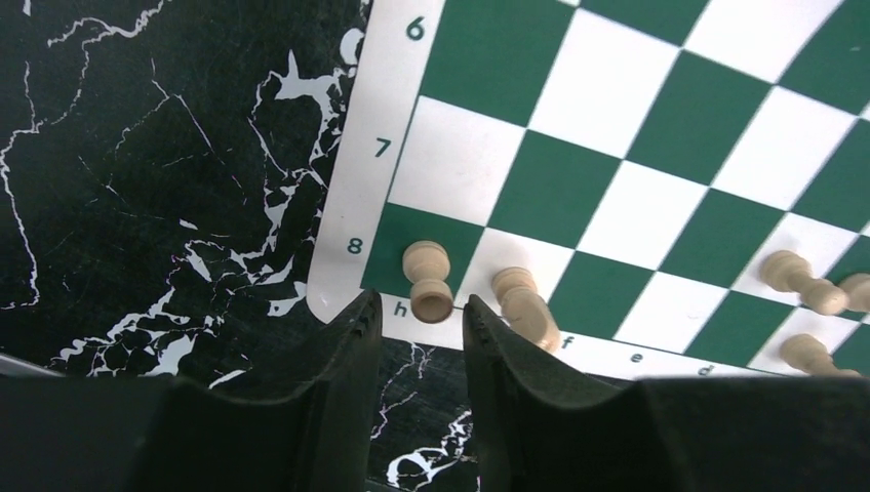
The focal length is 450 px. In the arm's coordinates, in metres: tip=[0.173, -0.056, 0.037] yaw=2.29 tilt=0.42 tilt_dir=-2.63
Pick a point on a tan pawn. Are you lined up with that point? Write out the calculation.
Tan pawn: at (787, 274)
Where the gripper would land: (419, 300)
Offset right in the image ~ 0.145 m
Offset up in the image ~ -0.002 m
Image right, in the arm's axes = (cos(yaw), sin(yaw)) = (cos(2.29), sin(2.29)) = (-0.659, 0.752)
Image up, in the arm's axes = (-sin(yaw), cos(yaw)) = (-0.752, -0.659)
Move = offset right * image right + offset up * image up = 0.145 * (-0.659, 0.752) + (-0.002) * (-0.752, -0.659) = (-0.094, 0.110) m
Target = tip + move = (0.173, -0.056) + (-0.094, 0.110) = (0.079, 0.054) m
Length of the move = sqrt((-0.094)**2 + 0.110**2) = 0.145 m
Lined up (within 0.02 m)? 0.145 >= 0.02, so no
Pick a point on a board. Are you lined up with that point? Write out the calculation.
Board: at (615, 142)
Where the gripper would land: (419, 300)
Offset right in the image ~ 0.068 m
Offset up in the image ~ 0.048 m
Image right, in the arm's axes = (cos(yaw), sin(yaw)) = (cos(2.29), sin(2.29)) = (-0.659, 0.752)
Image up, in the arm's axes = (-sin(yaw), cos(yaw)) = (-0.752, -0.659)
Move = offset right * image right + offset up * image up = 0.068 * (-0.659, 0.752) + 0.048 * (-0.752, -0.659) = (-0.081, 0.020) m
Target = tip + move = (0.173, -0.056) + (-0.081, 0.020) = (0.092, -0.036) m
Length of the move = sqrt((-0.081)**2 + 0.020**2) = 0.083 m
Lined up (within 0.02 m)? 0.083 >= 0.02, so no
